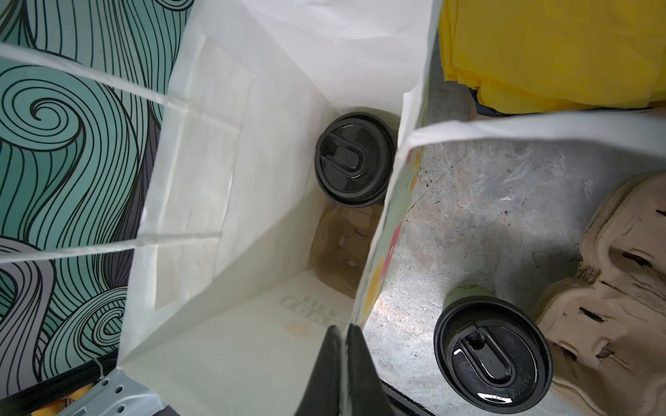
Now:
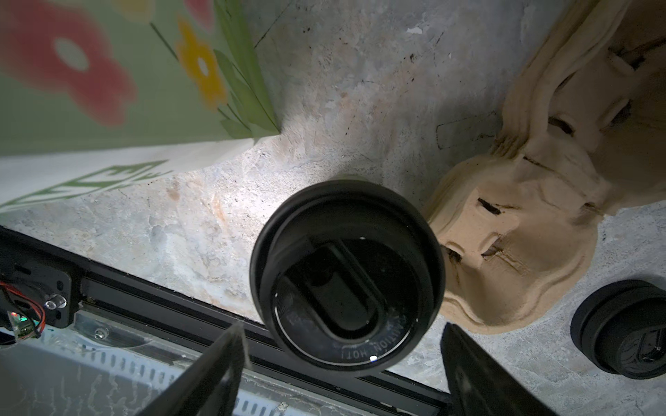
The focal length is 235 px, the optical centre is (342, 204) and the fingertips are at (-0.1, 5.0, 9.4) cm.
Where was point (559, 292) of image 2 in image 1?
out of view
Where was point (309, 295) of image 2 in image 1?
[473, 354]
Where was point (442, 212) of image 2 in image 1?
[546, 317]
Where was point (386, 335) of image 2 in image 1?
[518, 385]
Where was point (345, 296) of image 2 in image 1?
[492, 357]
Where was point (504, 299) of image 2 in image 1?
[625, 398]
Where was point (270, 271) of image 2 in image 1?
[453, 338]
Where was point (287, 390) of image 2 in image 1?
out of view
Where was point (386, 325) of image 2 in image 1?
[517, 378]
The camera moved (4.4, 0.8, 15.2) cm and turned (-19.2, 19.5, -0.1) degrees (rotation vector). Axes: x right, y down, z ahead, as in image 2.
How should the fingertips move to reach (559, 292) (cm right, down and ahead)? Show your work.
In image 1: out of view, so can't triangulate
Estimated depth ~ 15.7 cm
Right of the camera ~ 14.5 cm
Down from the camera ~ 5.5 cm
Offset = (right, down, depth) - fingertips = (14.5, 5.5, 15.7) - (-0.1, 5.0, 9.4) = (14.6, 0.5, 6.3) cm
Would closing now pinch that exact spot? no
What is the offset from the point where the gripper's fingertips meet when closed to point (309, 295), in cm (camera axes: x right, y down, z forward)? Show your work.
In image 1: (473, 354)
Lens distortion: small
Corrected for the turn = (473, 354) rotated by (19.2, -19.5, 0.1) degrees = (372, 250)
Disparity in x = 372 - 309 = 63 px
Pixels from centre = 372 - 342 = 30 px
Depth = (focal length * move right - pixels from centre * move ahead) / disparity = (235 * 4.4 - 30 * 15.2) / 63 = (1034 - 456) / 63 = 578 / 63 = 9.2 cm
Right of the camera ~ -1.3 cm
Down from the camera ~ 3.3 cm
Offset = (right, down, depth) - fingertips = (-1.3, 3.3, 9.2) - (-0.1, 5.0, 9.4) = (-1.2, -1.7, -0.2) cm
Would closing now pinch that exact spot? maybe
